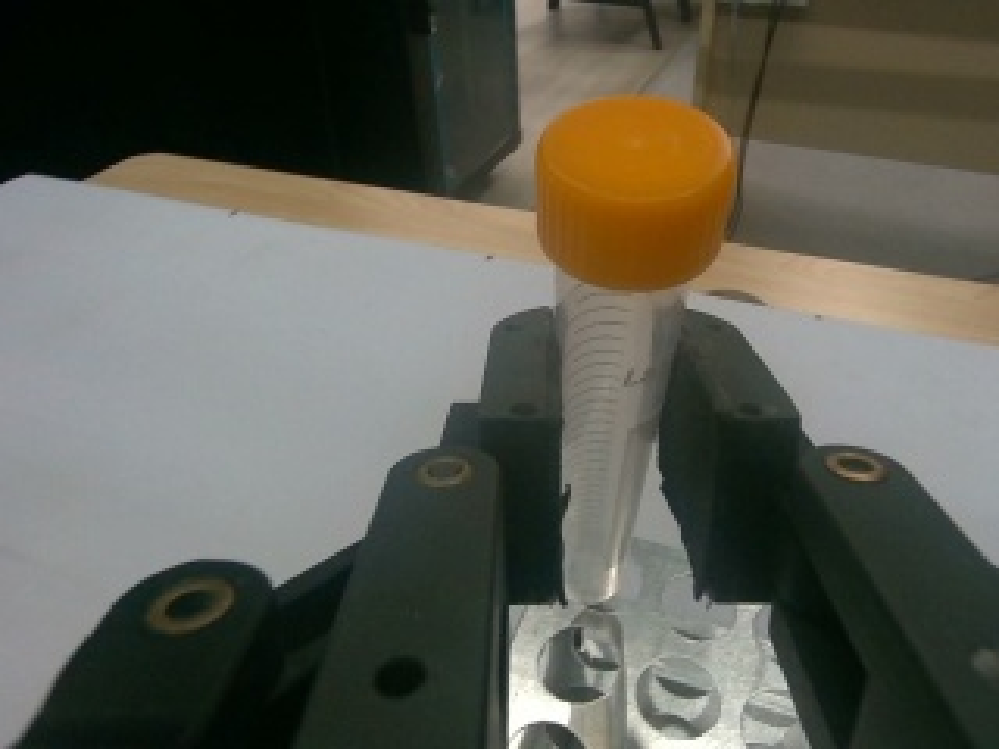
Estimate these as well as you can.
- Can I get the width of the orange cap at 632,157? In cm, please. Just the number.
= 1.9
